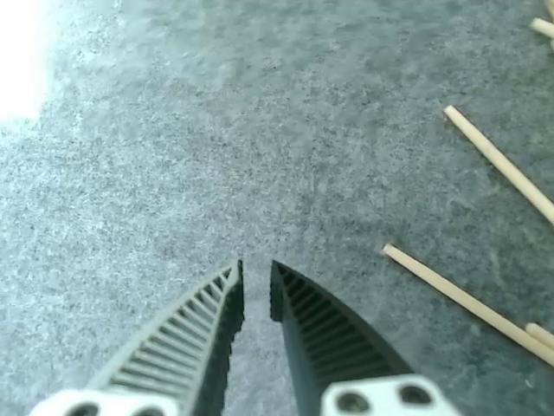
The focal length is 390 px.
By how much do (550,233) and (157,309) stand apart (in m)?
0.185

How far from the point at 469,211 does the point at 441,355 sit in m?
0.066

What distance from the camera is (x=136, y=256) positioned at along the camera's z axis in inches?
7.94

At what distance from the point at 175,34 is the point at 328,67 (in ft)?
0.292

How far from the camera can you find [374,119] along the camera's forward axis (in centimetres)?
19.4

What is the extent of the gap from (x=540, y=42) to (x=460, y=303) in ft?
0.432

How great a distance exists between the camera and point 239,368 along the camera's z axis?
7.24 inches

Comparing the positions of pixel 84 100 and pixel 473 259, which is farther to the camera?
pixel 84 100

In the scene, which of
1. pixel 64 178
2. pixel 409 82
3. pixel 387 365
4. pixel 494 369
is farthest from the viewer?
pixel 64 178

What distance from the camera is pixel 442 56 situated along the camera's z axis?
19.4 cm

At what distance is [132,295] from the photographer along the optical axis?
0.651ft

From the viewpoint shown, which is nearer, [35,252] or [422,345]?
[422,345]

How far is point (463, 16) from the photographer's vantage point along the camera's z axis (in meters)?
0.196

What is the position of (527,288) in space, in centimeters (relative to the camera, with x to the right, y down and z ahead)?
(11.0, 3.5, 17.1)

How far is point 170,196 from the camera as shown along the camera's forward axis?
0.671 feet

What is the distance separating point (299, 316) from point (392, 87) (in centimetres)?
13.4

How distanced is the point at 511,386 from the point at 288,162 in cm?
13.9

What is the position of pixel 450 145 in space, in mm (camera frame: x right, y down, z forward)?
(83, -30, 186)

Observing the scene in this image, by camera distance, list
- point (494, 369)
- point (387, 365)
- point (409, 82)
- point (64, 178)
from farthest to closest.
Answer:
1. point (64, 178)
2. point (409, 82)
3. point (494, 369)
4. point (387, 365)

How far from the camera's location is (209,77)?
0.212 m

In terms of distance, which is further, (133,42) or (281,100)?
(133,42)

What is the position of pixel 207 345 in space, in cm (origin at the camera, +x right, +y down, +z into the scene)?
(-1.6, 3.1, 9.0)

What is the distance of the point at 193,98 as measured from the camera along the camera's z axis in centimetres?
21.2
